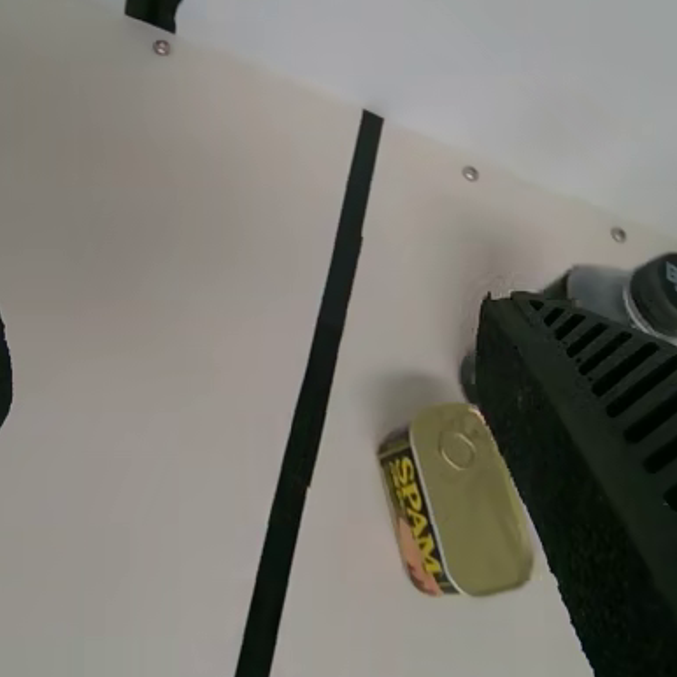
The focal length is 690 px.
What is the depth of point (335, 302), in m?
0.458
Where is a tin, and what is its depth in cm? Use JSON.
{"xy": [486, 490], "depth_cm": 37.8}
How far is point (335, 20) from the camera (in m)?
0.479
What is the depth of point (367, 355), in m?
0.447
